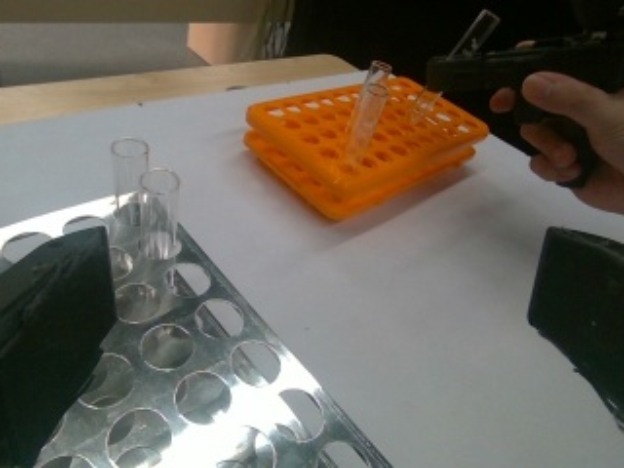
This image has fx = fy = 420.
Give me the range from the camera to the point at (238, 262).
11.4 in.

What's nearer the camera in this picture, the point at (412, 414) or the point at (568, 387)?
The point at (412, 414).

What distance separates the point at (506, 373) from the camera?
11.2 in.

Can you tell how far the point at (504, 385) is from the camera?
10.9 in.

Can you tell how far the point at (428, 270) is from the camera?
13.3 in.

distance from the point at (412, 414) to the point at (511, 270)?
7.2 in.

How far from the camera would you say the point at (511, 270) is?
14.5 in.

